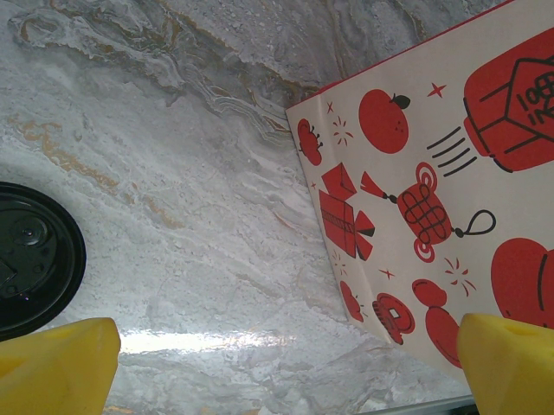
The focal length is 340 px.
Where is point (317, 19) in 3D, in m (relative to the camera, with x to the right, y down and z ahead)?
(0.032, -0.168, 0.300)

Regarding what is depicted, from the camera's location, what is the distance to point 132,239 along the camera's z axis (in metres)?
0.239

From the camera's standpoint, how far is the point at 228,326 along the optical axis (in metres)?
0.274

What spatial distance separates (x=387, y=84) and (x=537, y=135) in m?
0.081

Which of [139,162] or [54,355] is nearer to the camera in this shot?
[54,355]

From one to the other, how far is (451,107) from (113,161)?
0.209 metres

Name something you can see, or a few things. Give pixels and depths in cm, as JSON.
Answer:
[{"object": "spare lid", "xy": [26, 259], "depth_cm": 20.6}, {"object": "desk", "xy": [199, 215], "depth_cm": 26.0}]

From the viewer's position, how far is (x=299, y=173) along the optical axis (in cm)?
29.8

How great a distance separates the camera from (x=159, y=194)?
0.246 m

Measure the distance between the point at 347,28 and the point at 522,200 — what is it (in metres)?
0.242

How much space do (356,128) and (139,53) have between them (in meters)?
0.159

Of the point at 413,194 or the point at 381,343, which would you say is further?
the point at 381,343

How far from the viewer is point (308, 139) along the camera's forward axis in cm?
27.2

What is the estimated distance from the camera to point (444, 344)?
0.693 ft

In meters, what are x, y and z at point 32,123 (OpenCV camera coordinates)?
(-0.156, -0.053, 0.210)

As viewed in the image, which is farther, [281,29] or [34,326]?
[281,29]

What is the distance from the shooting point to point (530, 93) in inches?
5.05

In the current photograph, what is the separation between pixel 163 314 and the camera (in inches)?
9.87
